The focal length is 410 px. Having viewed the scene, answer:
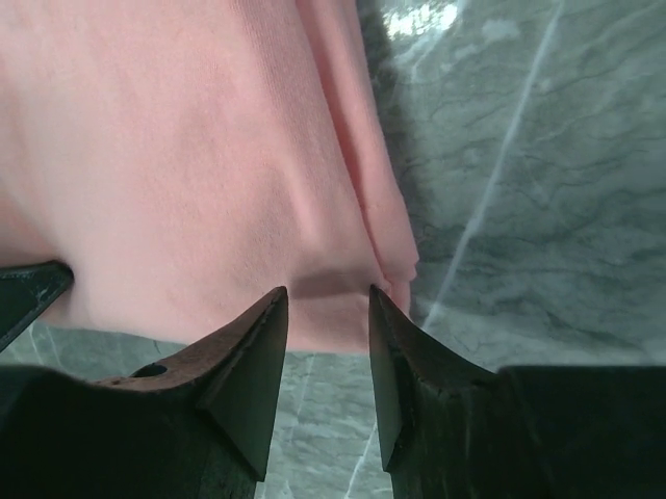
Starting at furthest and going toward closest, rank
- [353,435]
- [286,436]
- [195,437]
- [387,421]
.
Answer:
[286,436], [353,435], [387,421], [195,437]

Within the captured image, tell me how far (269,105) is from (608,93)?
3.69 inches

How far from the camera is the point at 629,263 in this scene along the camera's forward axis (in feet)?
0.386

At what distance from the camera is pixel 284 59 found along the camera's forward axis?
0.390ft

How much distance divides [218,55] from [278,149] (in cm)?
3.4

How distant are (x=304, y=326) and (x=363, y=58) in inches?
4.01

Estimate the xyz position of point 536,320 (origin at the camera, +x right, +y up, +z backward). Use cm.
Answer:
(6.6, -2.5, -13.8)

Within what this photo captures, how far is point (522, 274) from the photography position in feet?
0.436

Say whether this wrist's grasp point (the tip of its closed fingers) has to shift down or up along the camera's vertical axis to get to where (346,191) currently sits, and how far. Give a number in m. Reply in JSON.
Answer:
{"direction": "up", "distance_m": 0.036}

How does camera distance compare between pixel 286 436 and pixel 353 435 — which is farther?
pixel 286 436

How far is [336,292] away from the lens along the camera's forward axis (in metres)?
0.154

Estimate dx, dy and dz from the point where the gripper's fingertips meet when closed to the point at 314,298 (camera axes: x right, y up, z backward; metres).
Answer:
(-0.005, -0.001, -0.009)

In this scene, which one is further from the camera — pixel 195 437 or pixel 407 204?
pixel 407 204

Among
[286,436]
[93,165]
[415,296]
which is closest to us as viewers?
[415,296]

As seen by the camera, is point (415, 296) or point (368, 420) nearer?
point (415, 296)

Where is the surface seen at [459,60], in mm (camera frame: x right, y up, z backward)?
(33, 52, -114)

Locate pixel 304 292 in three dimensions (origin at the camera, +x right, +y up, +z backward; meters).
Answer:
(-0.014, -0.017, -0.158)

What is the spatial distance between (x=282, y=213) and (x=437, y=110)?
6.2cm

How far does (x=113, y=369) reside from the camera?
0.978 feet

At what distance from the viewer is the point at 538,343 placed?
14.1cm

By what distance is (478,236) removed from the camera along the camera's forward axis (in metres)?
0.134

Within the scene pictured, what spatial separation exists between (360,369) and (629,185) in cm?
12.5

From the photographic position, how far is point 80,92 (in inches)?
6.54

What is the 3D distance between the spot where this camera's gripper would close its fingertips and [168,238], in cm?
7.9

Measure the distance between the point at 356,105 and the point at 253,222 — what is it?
2.32 inches

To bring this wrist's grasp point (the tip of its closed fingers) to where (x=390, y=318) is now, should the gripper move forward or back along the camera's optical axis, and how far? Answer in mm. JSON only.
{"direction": "back", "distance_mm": 38}

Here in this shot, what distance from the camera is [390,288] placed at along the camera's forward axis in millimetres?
147
